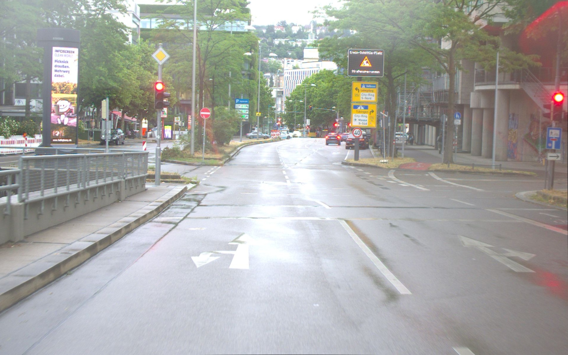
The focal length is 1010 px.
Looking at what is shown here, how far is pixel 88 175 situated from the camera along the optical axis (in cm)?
1824

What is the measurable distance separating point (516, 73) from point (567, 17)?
1304 inches

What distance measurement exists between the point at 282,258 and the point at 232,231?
3.54 m

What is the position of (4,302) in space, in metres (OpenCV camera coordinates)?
(-2.47, 1.14, 9.04)

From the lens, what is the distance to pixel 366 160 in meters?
57.8

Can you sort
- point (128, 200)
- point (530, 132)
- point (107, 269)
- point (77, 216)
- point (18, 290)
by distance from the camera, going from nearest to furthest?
point (18, 290) → point (107, 269) → point (77, 216) → point (128, 200) → point (530, 132)

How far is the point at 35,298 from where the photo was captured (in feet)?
32.8

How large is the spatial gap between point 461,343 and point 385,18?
4405cm

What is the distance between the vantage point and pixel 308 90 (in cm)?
5947

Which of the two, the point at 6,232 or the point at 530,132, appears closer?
the point at 6,232

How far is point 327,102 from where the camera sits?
196 feet

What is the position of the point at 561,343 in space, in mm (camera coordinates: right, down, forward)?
(2243, 1356, 8143)

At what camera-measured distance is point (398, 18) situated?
5237 cm

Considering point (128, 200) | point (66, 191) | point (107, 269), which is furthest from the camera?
point (128, 200)

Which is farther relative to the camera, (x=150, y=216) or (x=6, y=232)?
(x=150, y=216)

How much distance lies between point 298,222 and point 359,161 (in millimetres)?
38352

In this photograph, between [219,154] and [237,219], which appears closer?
[237,219]

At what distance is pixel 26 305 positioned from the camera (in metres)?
9.50

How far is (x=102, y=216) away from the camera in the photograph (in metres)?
18.3

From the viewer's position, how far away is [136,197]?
78.9 ft

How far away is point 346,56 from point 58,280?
52477 mm

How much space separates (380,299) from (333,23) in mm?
54993

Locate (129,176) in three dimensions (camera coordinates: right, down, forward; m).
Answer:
(-3.51, 0.07, 23.37)
